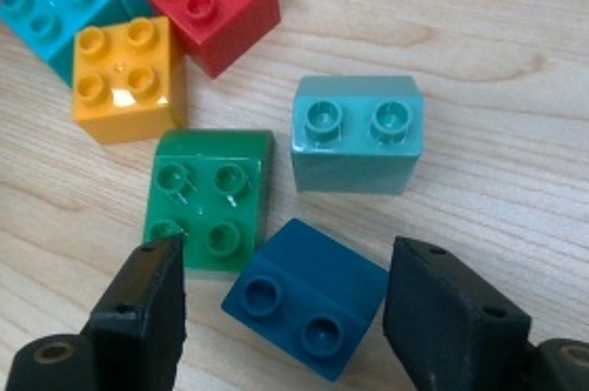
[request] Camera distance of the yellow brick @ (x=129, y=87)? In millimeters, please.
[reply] 134 millimeters
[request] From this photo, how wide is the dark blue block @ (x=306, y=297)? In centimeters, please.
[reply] 3.1 centimeters
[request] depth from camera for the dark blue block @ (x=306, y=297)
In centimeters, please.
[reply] 10.8 centimeters
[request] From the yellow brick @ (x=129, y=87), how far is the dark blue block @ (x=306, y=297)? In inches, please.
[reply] 3.2 inches
